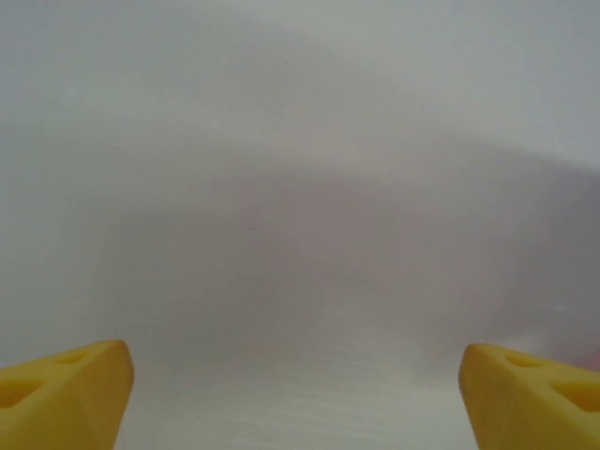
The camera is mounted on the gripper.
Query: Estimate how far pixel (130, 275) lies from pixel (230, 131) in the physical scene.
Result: About 7.6 cm.
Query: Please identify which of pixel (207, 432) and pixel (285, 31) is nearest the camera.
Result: Pixel (207, 432).
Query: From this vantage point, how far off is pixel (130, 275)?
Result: About 13.8 cm.
